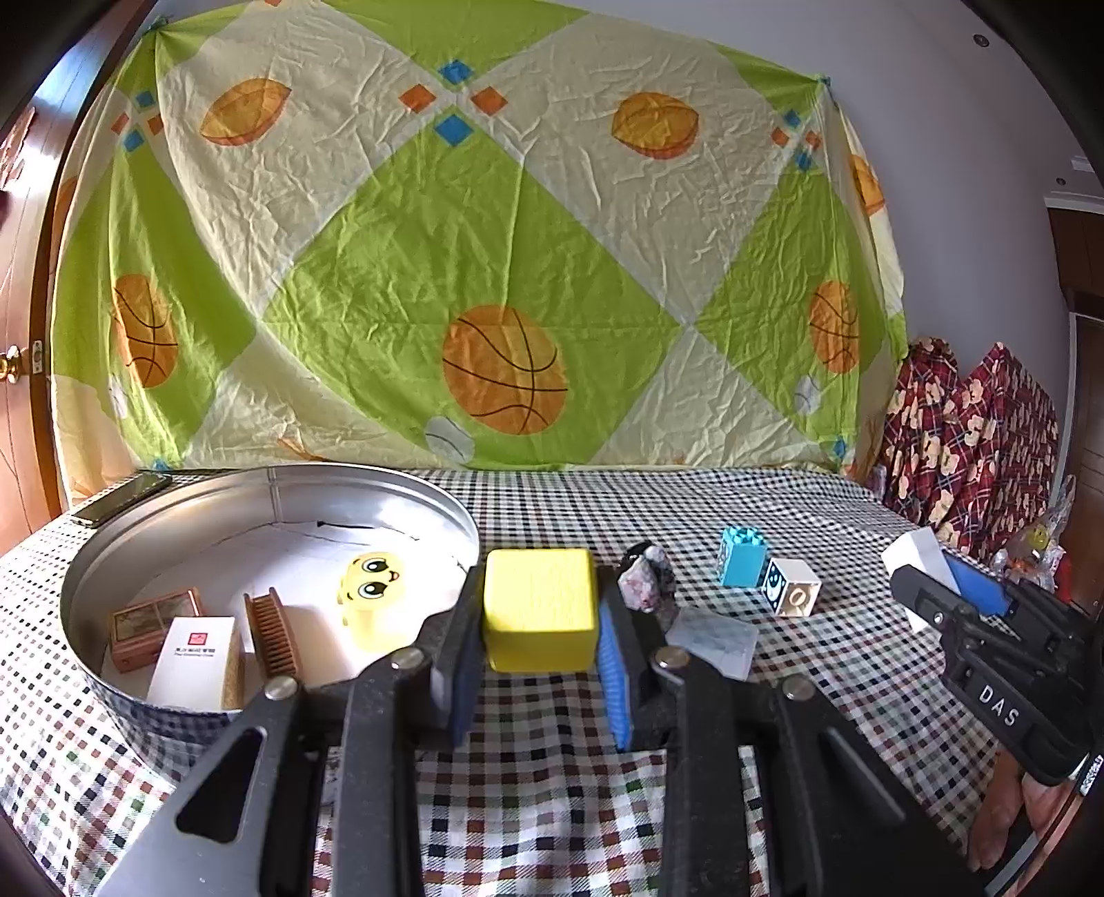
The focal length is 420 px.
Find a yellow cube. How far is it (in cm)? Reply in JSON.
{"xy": [540, 608], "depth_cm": 10.0}
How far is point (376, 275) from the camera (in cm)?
42.5
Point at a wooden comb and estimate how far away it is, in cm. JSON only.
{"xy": [271, 632], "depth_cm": 18.8}
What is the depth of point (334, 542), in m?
0.316
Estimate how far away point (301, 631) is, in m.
0.213
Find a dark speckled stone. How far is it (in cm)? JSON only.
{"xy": [646, 579], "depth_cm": 21.4}
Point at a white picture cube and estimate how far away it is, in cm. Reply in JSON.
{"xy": [791, 587], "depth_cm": 26.4}
